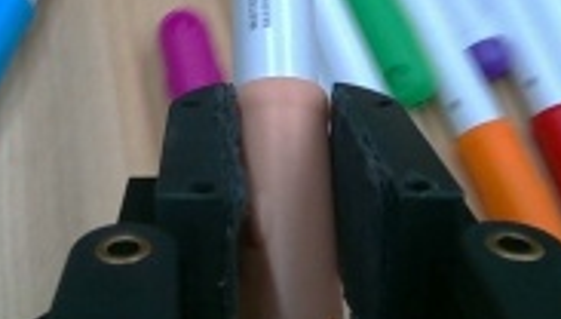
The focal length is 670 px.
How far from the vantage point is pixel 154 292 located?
65 mm

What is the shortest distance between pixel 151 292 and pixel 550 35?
7.52 inches

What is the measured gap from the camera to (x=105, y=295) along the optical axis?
0.211 feet

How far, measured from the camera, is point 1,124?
183mm

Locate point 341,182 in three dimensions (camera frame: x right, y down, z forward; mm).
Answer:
(8, 3, 96)

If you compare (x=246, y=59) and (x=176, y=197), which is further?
(x=246, y=59)

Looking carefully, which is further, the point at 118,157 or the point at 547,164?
the point at 547,164

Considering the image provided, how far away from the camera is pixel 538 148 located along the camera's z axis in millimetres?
212

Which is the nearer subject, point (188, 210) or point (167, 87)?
point (188, 210)

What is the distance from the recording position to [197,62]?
0.19 metres

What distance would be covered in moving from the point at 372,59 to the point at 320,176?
0.11 m

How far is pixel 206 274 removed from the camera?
78 millimetres

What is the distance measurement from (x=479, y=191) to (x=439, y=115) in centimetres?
2.8

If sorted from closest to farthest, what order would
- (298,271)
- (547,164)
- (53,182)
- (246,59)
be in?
(298,271) → (246,59) → (53,182) → (547,164)

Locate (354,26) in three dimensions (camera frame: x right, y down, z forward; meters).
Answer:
(0.022, -0.042, 0.206)

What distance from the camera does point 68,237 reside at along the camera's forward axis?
173 millimetres

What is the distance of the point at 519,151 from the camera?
0.20 metres

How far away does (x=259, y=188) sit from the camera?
0.319 feet

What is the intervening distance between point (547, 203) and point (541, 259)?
124 mm

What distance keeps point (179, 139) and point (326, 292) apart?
2.9cm

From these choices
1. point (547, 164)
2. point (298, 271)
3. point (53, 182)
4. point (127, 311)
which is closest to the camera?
point (127, 311)

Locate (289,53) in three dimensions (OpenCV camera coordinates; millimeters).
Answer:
(1, -18, 113)

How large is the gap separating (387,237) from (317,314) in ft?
0.07
